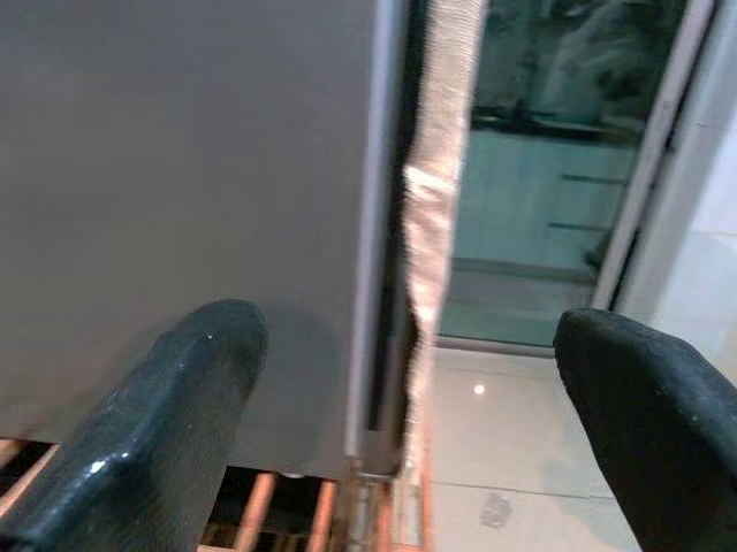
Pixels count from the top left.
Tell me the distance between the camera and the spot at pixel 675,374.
6.7 cm
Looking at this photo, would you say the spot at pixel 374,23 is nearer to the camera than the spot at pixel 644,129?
yes
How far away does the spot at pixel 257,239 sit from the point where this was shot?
25.1 cm
